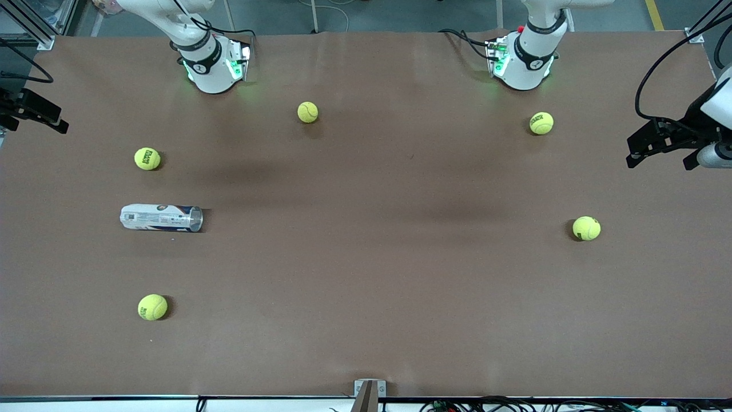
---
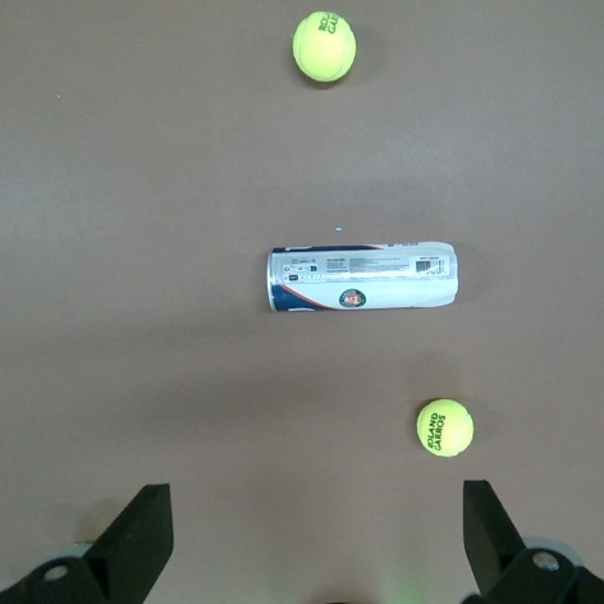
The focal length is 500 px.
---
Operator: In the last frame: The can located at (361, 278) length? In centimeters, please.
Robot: 20.9
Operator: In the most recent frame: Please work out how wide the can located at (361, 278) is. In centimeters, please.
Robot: 7.0
